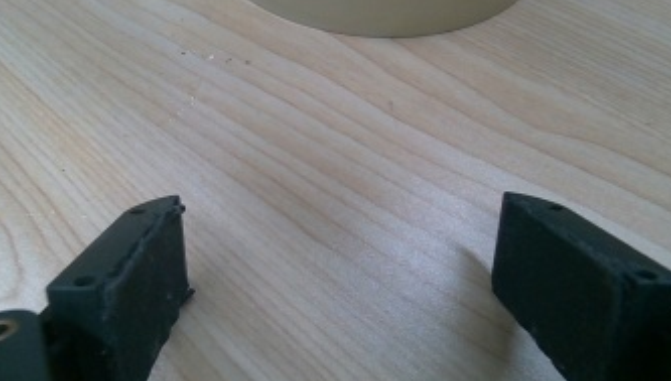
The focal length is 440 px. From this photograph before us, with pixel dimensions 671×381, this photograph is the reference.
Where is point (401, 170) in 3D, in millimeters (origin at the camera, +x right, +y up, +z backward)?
(18, 6, -121)

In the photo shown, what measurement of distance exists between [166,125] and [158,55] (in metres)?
0.029

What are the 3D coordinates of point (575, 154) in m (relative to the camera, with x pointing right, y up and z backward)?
(0.067, 0.010, -0.127)

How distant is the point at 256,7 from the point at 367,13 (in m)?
0.040

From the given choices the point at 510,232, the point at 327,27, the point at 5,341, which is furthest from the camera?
the point at 327,27

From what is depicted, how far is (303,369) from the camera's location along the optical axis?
0.094 m

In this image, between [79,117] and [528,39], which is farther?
[528,39]

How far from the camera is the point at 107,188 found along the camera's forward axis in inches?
4.42

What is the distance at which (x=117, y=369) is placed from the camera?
0.194 feet

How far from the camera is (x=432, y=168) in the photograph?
0.401 ft

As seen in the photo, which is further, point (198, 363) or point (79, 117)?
point (79, 117)

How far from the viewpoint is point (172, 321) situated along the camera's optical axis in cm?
8.7

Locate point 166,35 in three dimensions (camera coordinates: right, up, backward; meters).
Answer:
(-0.056, 0.052, -0.141)

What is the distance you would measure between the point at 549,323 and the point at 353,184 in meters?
0.058

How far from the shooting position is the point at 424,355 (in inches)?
3.85

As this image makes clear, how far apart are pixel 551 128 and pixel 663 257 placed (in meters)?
0.043

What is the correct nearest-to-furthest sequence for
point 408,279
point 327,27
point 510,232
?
point 510,232, point 408,279, point 327,27

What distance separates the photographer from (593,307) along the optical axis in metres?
0.066

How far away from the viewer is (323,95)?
0.435 ft

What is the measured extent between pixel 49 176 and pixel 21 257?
2.3cm

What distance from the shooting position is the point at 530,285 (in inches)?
3.14

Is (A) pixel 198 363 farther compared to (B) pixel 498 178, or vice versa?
(B) pixel 498 178

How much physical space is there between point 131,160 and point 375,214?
68 millimetres
